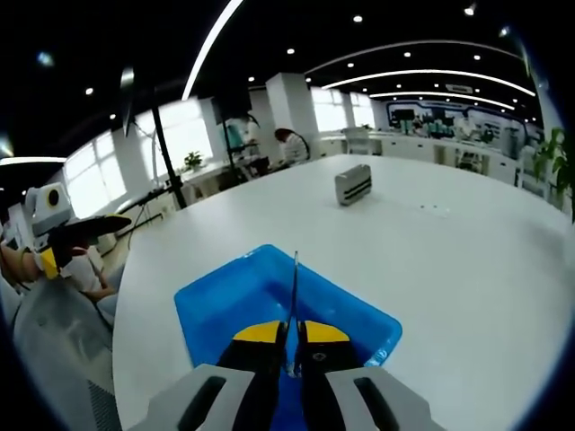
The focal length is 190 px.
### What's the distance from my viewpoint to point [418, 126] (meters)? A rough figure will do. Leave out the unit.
3.9

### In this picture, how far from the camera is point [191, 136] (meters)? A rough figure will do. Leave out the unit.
3.5

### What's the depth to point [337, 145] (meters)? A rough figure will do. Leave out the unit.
2.9

